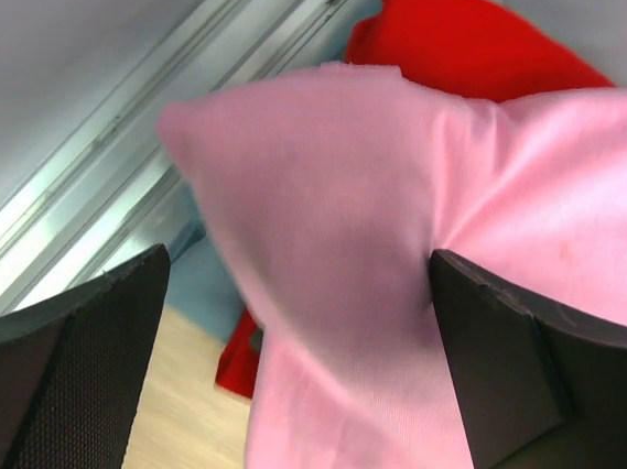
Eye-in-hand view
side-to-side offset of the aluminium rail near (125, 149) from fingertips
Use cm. 9.0 cm to the left
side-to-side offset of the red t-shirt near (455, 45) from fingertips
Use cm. 5.9 cm to the right
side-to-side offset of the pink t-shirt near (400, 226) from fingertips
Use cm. 3.2 cm to the right
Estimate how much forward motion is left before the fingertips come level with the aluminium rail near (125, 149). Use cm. 8.0 cm
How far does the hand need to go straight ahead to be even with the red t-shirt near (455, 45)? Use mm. 72 mm
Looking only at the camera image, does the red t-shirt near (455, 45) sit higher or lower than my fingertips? higher
